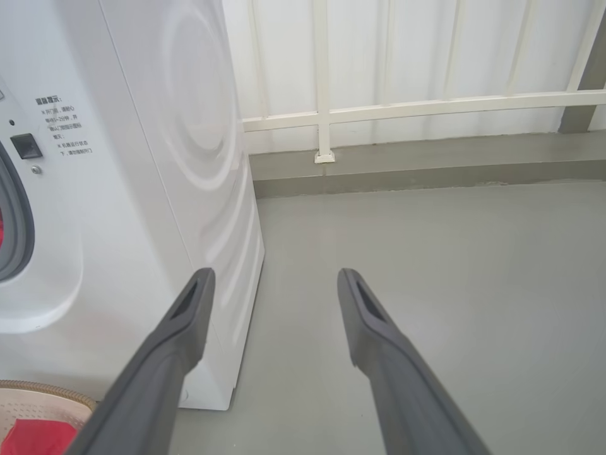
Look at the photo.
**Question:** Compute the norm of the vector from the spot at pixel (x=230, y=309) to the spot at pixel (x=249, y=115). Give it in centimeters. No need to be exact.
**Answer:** approx 93cm

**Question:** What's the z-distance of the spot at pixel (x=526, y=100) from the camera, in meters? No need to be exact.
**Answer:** The camera is 1.11m from the spot at pixel (x=526, y=100).

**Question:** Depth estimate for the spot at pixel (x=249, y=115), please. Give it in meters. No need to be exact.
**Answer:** Maybe 1.23m.

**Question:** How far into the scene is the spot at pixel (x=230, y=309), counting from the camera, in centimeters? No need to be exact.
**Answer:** The camera is 52cm from the spot at pixel (x=230, y=309).

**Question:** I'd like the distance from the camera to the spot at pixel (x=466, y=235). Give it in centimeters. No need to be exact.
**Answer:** The spot at pixel (x=466, y=235) sits about 90cm away.

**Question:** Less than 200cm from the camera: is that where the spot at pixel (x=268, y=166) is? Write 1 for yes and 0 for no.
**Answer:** 1

